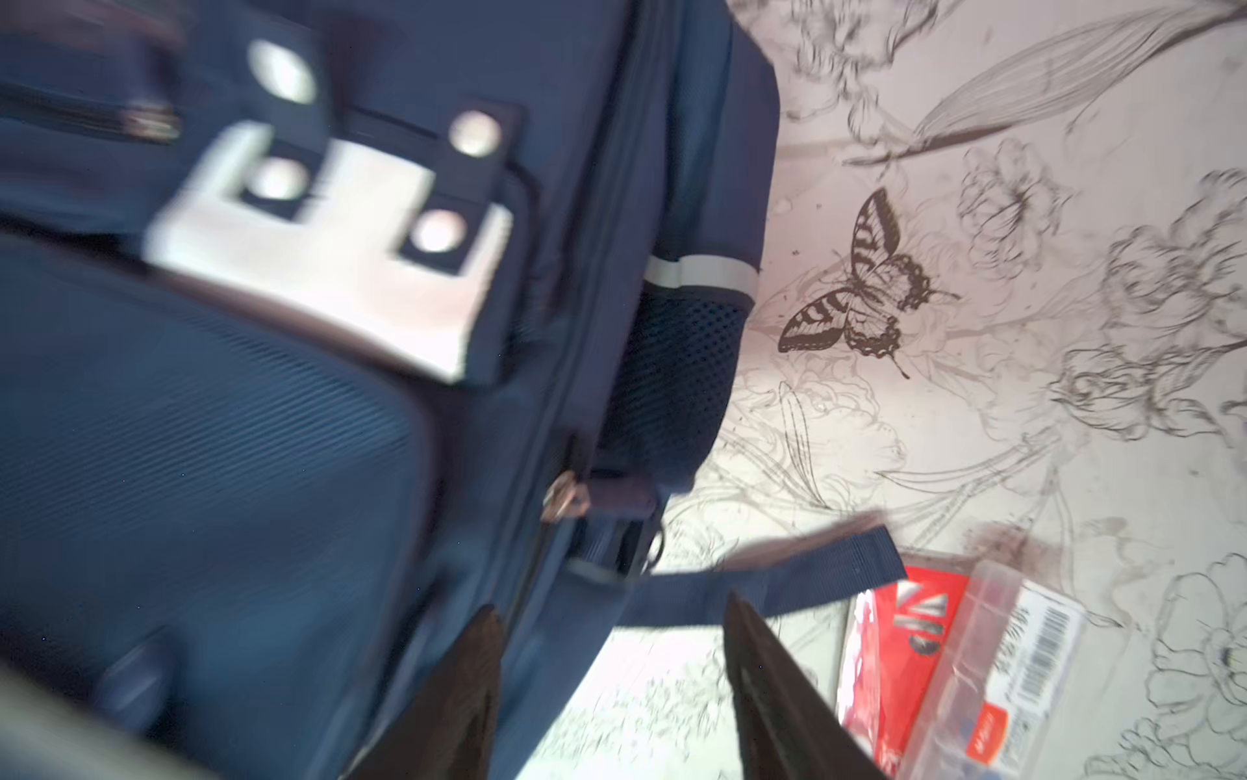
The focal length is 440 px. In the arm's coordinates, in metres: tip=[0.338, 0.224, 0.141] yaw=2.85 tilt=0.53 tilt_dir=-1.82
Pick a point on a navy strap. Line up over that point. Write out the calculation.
Navy strap: pixel (777, 580)
Going straight down, the gripper lands at: (621, 508)
Gap right in the image ≈ 0.077 m
Gap up in the image ≈ -0.031 m
Image right, in the arm's axes = (cos(yaw), sin(yaw)) = (cos(2.85), sin(2.85)) = (-0.958, 0.287)
Image up, in the arm's axes = (-sin(yaw), cos(yaw)) = (-0.287, -0.958)
Move = gap right · image right + gap up · image up = 0.077 · (-0.958, 0.287) + (-0.031) · (-0.287, -0.958) = (-0.065, 0.052) m
Goal = tip + move = (0.338, 0.224) + (-0.065, 0.052) = (0.273, 0.276) m
Length of the move = √((-0.065)² + 0.052²) = 0.083 m
Lined up before moving (within 0.02 m)? 0.083 ≥ 0.02, so no
